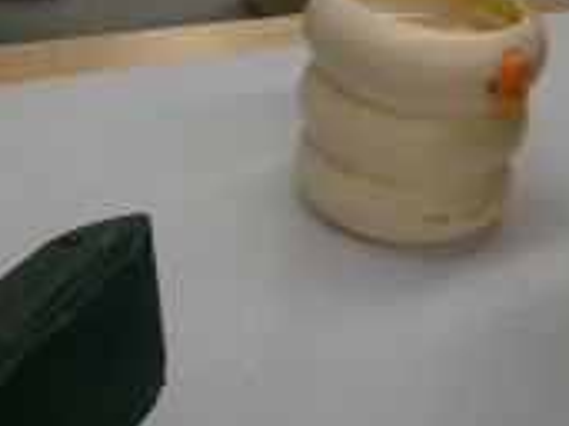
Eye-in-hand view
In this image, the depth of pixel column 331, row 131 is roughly 0.297 meters.
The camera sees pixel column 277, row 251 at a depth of 0.311 meters.
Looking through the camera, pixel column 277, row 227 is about 0.325 meters away.
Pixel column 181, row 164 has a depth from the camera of 0.362 meters.
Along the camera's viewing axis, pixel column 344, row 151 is 0.297 meters out.
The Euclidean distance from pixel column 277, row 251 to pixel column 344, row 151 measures 0.051 meters.
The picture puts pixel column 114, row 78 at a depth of 0.430 meters.
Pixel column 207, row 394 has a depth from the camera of 0.249 meters.
